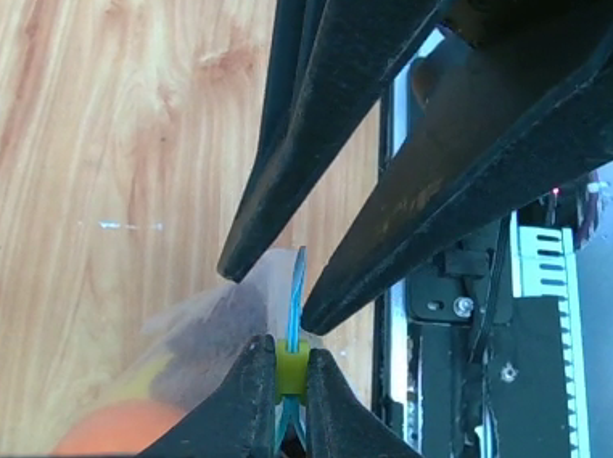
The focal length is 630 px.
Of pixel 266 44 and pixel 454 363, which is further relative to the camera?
pixel 266 44

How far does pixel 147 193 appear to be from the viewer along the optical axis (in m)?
0.426

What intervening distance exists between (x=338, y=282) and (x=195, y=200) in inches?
12.03

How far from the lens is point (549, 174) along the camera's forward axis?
4.25 inches

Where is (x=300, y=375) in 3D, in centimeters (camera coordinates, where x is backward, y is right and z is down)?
(-11.7, -0.1, 2.8)

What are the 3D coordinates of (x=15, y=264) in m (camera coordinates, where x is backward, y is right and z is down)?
(-0.398, -0.187, 0.023)

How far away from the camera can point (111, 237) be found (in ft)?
1.351

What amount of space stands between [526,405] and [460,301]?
0.078m

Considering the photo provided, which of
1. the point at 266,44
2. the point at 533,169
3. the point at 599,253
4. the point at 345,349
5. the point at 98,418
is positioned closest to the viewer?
the point at 533,169

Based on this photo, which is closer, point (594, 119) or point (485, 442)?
point (594, 119)

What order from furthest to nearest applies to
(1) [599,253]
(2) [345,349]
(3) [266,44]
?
(3) [266,44], (1) [599,253], (2) [345,349]

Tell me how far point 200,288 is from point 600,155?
0.327 metres

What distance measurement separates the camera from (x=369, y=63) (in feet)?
0.334

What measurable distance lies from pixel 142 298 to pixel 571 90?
1.121 feet

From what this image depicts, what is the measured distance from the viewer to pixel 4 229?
406mm

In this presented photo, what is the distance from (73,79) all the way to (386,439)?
42.8cm

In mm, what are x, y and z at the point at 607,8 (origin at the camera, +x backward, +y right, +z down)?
(-95, 44, -32)

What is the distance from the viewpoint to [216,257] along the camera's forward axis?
0.414m

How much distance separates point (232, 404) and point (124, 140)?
1.208 ft

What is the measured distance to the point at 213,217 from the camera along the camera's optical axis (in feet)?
1.391

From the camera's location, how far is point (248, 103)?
0.458 m

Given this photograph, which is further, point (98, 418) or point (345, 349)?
point (345, 349)

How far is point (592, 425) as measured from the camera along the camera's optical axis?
397 millimetres
